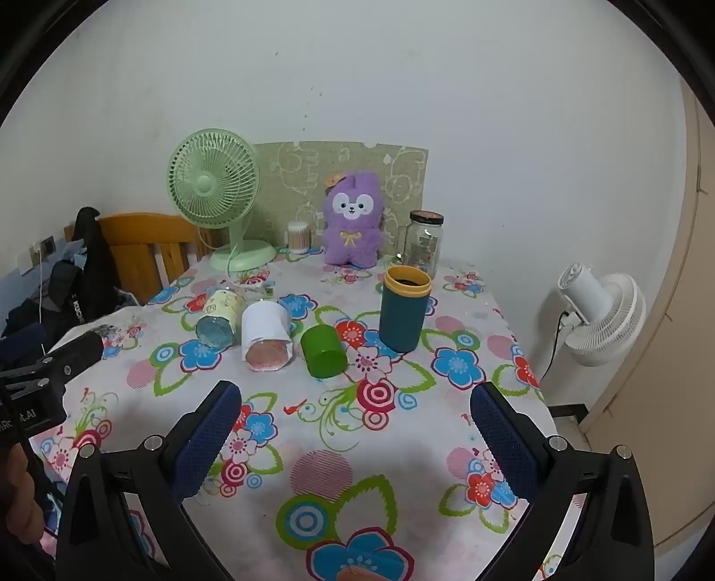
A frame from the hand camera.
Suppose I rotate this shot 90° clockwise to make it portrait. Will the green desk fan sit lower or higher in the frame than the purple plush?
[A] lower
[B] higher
B
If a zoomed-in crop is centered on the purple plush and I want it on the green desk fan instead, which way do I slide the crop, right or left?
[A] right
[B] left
B
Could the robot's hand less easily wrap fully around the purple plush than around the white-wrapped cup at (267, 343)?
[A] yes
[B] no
A
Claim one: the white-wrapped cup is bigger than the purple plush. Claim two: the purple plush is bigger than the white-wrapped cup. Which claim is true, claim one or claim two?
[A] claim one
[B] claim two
B
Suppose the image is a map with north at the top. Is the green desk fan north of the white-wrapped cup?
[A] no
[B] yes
B
